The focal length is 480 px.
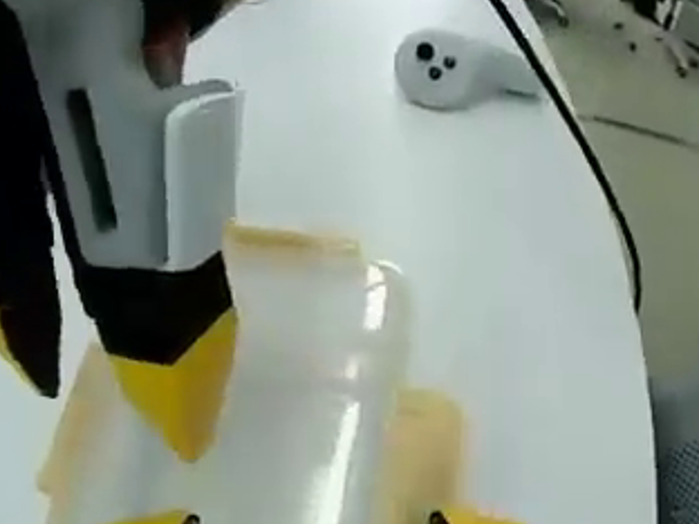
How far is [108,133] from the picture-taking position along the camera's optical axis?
69 mm

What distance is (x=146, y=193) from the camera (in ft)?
0.243

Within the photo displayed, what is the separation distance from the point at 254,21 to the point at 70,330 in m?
0.411

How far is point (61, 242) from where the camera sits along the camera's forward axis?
0.948 feet

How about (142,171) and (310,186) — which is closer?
(142,171)

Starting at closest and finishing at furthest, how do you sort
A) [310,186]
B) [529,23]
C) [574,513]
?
[574,513], [310,186], [529,23]

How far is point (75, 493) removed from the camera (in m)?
0.186

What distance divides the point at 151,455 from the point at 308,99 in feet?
0.982

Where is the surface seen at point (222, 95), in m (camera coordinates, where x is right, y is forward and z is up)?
(-0.021, 0.076, 0.029)

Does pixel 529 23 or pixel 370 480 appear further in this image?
pixel 529 23

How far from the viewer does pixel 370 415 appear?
21.8cm

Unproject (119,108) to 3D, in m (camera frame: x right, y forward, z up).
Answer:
(-0.036, 0.067, 0.025)

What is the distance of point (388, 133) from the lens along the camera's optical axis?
13.90 inches

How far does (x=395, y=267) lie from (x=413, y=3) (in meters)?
0.417

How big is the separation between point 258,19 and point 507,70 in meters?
0.296

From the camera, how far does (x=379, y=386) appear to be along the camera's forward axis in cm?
22.7

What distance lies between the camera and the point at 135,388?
0.330 feet
